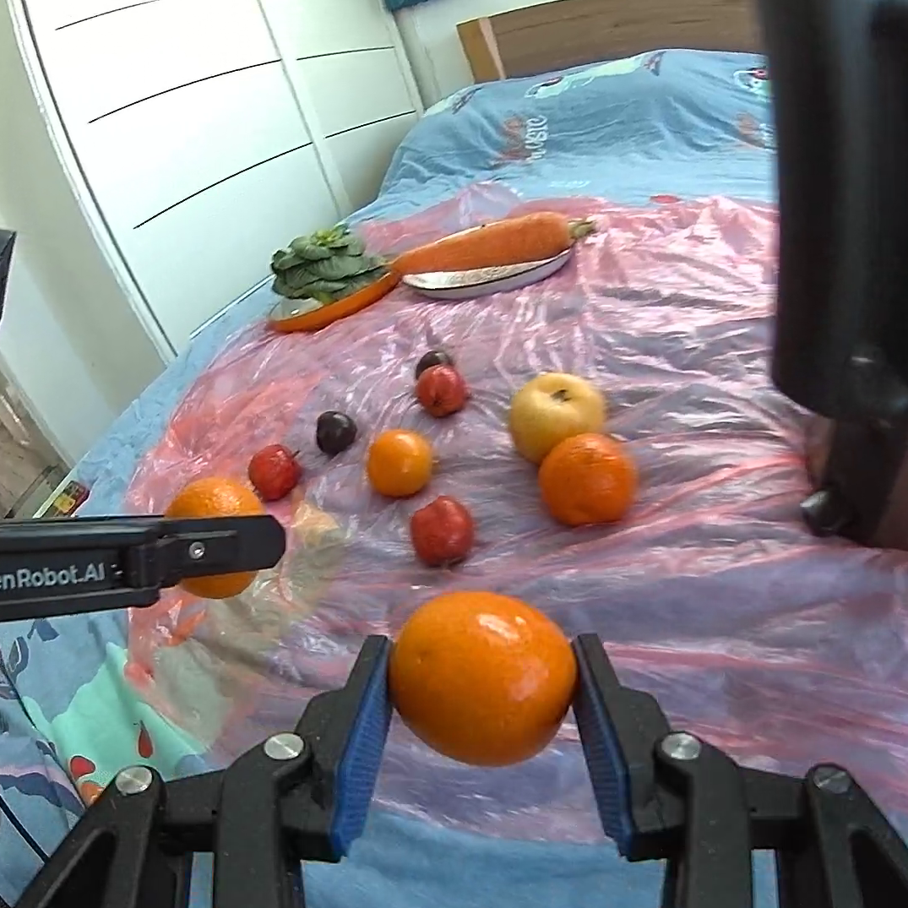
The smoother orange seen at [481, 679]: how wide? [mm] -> 39
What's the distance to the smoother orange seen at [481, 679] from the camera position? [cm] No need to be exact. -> 10
